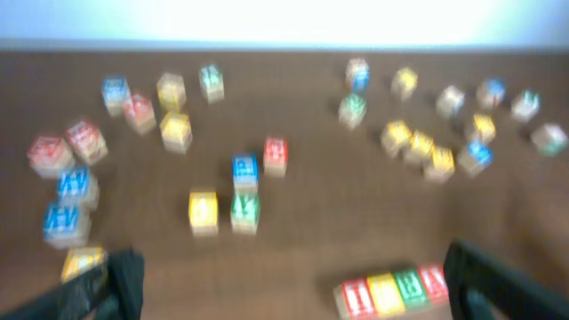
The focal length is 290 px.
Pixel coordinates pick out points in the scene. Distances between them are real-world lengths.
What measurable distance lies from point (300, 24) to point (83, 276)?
1.940ft

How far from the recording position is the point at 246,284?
31.8cm

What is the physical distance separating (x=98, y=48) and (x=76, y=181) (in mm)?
325

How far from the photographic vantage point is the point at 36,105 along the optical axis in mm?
436

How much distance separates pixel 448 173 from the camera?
0.441 metres

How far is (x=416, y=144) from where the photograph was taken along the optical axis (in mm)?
434

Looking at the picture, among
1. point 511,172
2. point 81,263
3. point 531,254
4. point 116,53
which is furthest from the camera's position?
point 116,53

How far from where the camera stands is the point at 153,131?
431 mm

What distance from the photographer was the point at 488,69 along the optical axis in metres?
0.648

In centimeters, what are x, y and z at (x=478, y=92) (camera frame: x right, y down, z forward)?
(39.2, -13.7, 57.8)

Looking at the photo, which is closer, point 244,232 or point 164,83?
point 244,232

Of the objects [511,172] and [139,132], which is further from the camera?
[511,172]

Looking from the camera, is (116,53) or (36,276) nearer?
(36,276)

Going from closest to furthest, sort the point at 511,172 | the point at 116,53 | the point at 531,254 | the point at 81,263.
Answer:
the point at 81,263
the point at 531,254
the point at 511,172
the point at 116,53

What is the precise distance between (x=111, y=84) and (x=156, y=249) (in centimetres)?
31.1

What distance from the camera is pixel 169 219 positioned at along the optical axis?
0.353 metres

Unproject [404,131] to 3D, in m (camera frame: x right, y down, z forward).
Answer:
(0.186, -0.046, 0.447)

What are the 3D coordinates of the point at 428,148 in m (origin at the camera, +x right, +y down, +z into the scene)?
(0.216, -0.019, 0.433)

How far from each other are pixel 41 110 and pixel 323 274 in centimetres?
47.2

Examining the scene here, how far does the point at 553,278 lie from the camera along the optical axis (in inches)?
14.27

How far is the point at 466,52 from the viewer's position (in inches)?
26.79

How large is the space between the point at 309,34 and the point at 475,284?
59.4cm

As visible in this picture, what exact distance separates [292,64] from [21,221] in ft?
1.569
